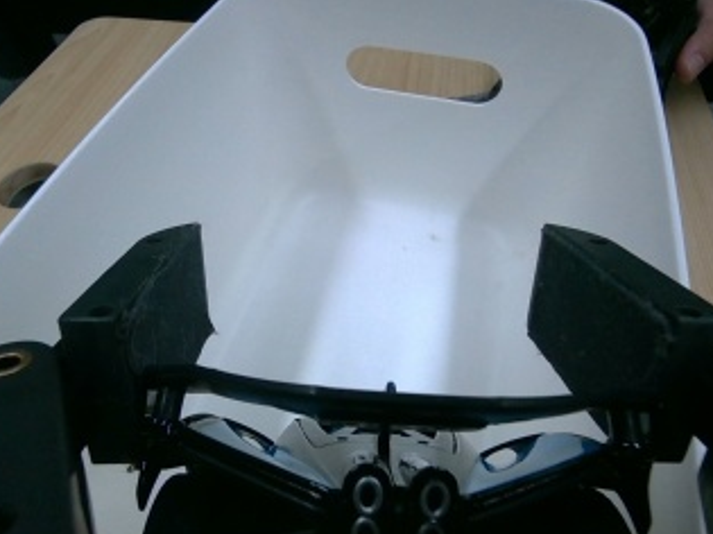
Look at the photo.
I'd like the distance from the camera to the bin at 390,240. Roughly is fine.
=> Roughly 325 mm
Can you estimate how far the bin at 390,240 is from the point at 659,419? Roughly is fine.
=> Roughly 252 mm
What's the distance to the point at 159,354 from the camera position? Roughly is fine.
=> Roughly 83 mm
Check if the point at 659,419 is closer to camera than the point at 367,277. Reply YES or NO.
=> YES
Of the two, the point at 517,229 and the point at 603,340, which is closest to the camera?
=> The point at 603,340
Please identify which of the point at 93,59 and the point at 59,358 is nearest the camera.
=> The point at 59,358
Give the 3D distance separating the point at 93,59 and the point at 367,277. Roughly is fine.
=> Roughly 372 mm
